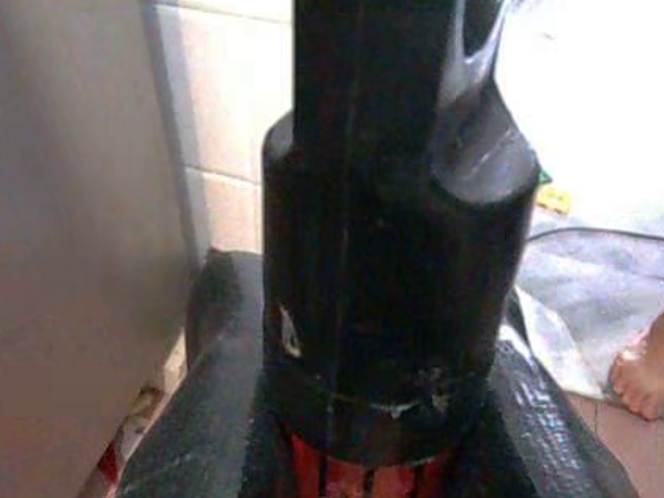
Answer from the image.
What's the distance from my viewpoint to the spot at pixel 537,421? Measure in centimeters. Close to 6.4 centimeters.
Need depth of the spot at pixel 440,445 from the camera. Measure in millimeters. Depth: 68 millimeters.
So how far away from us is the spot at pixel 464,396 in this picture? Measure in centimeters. About 6.5 centimeters.
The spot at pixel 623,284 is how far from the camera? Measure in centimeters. It's 116.8 centimeters away.
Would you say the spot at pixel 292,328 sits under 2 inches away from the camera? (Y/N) N
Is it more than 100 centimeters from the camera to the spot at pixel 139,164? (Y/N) N
